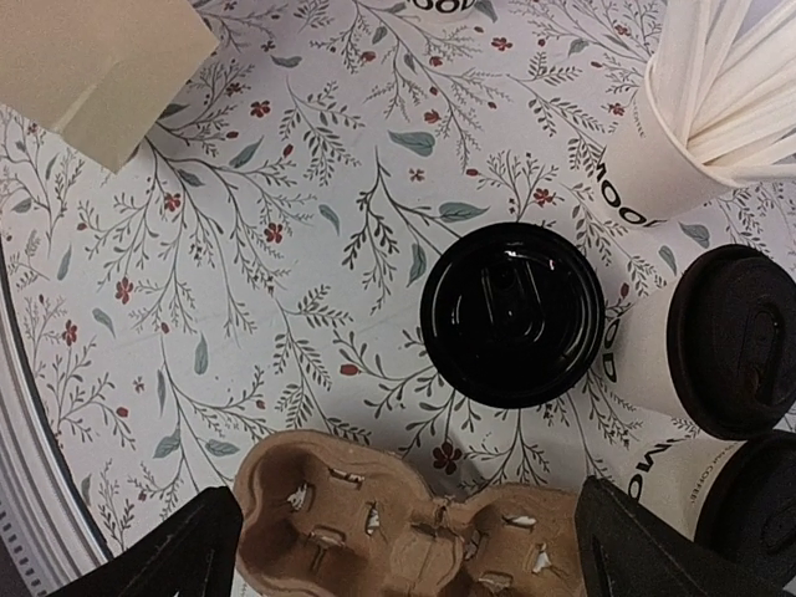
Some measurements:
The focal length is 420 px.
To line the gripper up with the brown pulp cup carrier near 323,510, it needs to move 5 cm to the left.
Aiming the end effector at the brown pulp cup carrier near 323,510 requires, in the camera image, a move down.
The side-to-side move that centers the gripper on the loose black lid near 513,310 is 6 cm to the right.
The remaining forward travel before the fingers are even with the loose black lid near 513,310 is 12 cm.
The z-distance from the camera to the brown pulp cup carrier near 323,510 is 23 cm.
